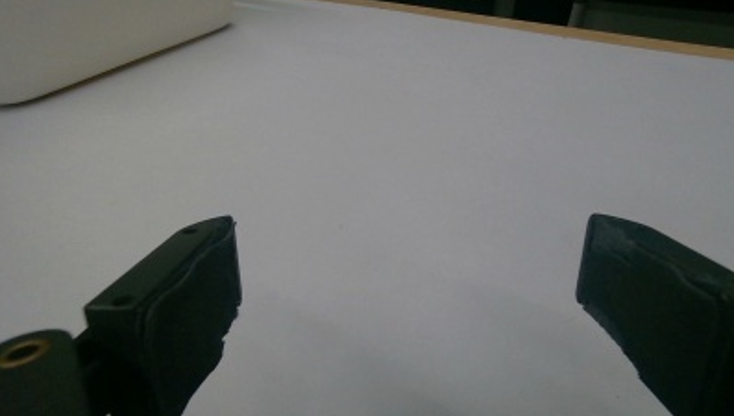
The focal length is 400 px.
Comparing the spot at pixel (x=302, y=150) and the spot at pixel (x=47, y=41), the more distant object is the spot at pixel (x=47, y=41).
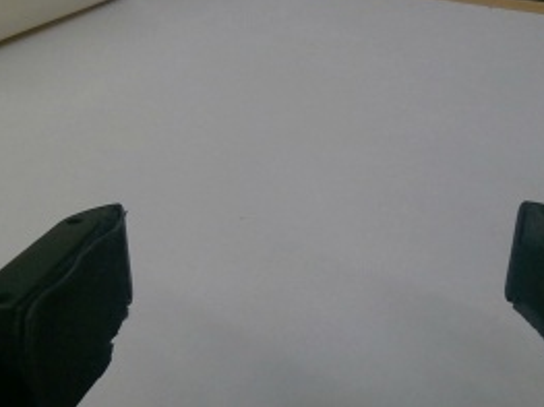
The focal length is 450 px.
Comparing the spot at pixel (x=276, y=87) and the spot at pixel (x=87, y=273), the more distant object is the spot at pixel (x=276, y=87).
